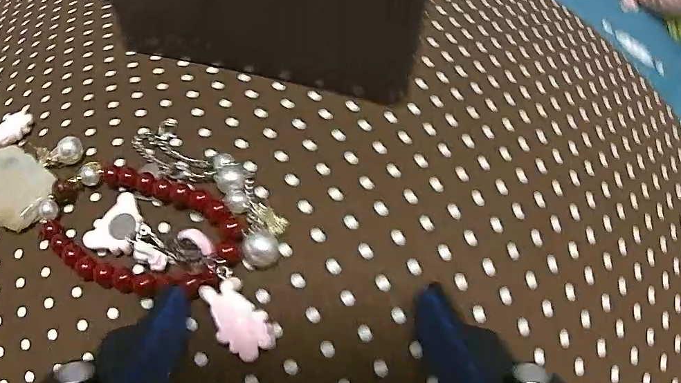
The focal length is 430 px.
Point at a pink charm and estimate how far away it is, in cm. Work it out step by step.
Pixel: (241, 328)
Edges: (216, 328), (261, 310)
Size in the image = √((261 - 216)² + (328 - 310)²) = 48 px
True size ≈ 1.4 cm
Distance = focal length × true size / size in the image = 430 × 1.4 / 48 = 12.5 cm
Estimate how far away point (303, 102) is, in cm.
17.4
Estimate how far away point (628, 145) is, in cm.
16.3
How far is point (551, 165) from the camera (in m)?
0.155
